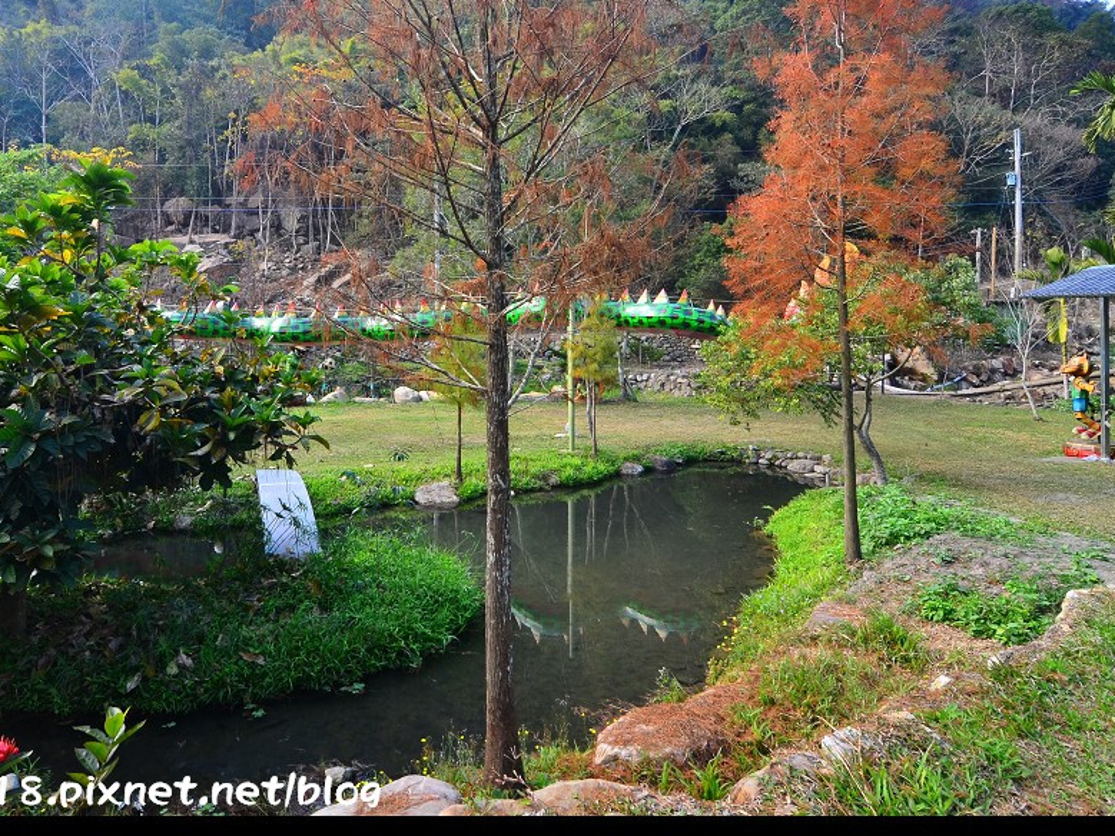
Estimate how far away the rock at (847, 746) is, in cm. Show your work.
Endpoints: (820, 754), (878, 737)
True span ≈ 24.2 cm
Apparent span = √((878 − 820)² + (754 − 737)²) = 60 px
Focal length ≈ 800 px
Depth = focal length × true span ÷ apparent span = 800 × 24.2 ÷ 60 = 322.7 cm
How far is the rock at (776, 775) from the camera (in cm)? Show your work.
Endpoints: (729, 804), (821, 755)
True span ≈ 39.9 cm
Apparent span = √((821 − 729)² + (804 − 755)²) = 104 px
Depth = focal length × true span ÷ apparent span = 800 × 39.9 ÷ 104 = 306.9 cm
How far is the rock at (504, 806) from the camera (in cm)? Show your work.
Endpoints: (481, 807), (531, 807)
True span ≈ 18.9 cm
Apparent span = 531 − 481 = 50 px
Depth = focal length × true span ÷ apparent span = 800 × 18.9 ÷ 50 = 302.4 cm
